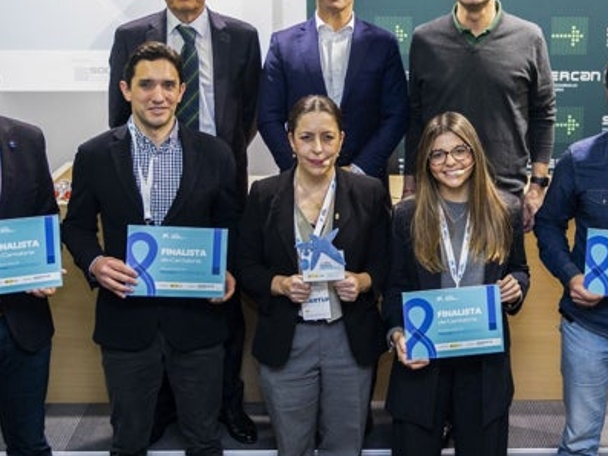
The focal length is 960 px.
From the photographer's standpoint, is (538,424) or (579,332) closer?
(579,332)

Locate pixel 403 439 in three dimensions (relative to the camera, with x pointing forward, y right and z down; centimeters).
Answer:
(289, 30, 64)

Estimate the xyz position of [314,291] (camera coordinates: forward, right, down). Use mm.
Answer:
(2821, 31, 187)

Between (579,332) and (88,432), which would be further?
(88,432)

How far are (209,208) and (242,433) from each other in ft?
3.15

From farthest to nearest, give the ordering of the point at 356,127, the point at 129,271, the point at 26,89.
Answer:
the point at 26,89, the point at 356,127, the point at 129,271

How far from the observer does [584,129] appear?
5854 millimetres

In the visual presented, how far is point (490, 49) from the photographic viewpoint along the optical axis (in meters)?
3.12

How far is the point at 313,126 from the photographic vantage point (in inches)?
106

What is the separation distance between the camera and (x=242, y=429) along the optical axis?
11.2 feet

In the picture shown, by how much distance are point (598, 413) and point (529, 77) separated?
3.60ft

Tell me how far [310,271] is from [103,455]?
3.79 ft

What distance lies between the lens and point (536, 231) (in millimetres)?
2987

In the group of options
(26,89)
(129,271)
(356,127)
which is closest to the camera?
(129,271)

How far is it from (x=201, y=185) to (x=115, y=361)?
0.60m

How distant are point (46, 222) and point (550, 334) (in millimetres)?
2020

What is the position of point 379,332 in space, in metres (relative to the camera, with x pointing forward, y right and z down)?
(2.93, 0.23, 0.32)

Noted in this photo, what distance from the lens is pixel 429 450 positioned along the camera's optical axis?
2890mm

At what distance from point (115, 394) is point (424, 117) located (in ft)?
4.40

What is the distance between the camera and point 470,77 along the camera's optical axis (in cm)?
311

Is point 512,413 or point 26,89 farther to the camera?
point 26,89

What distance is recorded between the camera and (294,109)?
278cm

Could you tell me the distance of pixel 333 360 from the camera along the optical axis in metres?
2.88
